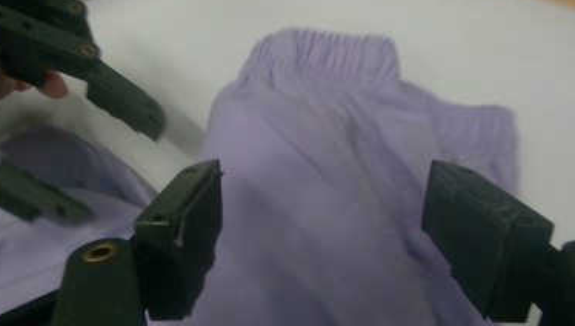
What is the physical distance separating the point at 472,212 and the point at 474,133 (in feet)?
0.458

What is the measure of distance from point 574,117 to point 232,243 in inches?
8.23

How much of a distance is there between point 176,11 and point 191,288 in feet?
0.947

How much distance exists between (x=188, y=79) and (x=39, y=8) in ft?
0.330

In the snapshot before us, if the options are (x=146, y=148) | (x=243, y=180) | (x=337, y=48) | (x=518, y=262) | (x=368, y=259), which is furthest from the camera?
(x=337, y=48)

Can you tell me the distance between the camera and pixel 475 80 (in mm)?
218

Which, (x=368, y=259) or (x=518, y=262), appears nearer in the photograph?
(x=518, y=262)

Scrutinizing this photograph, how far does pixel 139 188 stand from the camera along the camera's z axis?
0.623ft

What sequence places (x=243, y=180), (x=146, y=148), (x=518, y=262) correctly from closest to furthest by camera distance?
(x=518, y=262) < (x=243, y=180) < (x=146, y=148)

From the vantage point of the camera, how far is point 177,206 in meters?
0.073

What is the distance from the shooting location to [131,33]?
287 millimetres

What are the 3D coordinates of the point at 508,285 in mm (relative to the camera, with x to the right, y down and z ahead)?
(45, 25, 68)

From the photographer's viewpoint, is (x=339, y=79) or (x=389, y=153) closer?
(x=389, y=153)

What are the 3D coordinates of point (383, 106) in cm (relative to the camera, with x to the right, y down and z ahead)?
(6.1, -3.5, 21.0)

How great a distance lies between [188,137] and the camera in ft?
0.704

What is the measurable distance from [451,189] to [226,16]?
259mm

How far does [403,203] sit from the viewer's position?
6.92 inches

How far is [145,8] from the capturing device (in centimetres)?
30.8

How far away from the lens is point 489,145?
0.189 m

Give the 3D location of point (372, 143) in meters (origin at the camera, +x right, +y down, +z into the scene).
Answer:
(0.050, -0.011, 0.198)

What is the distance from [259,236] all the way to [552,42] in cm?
24.2

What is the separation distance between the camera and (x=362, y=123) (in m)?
0.206

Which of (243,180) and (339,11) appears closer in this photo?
(243,180)
